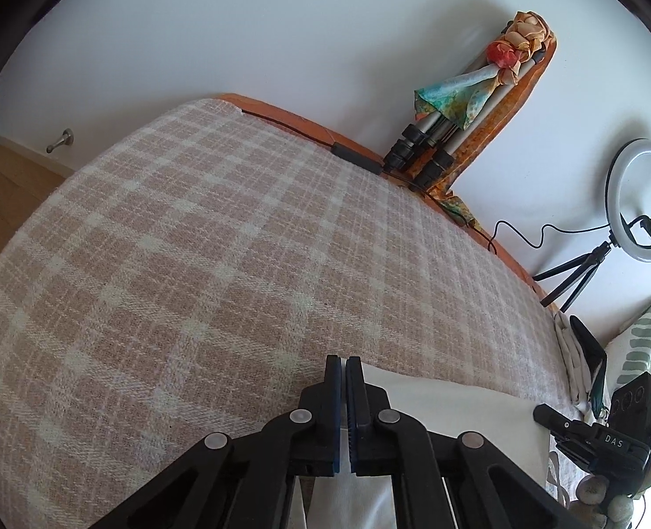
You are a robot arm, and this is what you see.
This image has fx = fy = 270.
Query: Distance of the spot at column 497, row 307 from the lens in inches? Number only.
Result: 11.0
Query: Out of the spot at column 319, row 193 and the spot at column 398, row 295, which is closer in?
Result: spot at column 398, row 295
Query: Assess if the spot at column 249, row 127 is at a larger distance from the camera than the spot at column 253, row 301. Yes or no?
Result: yes
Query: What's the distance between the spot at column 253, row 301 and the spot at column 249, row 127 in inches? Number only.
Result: 8.6
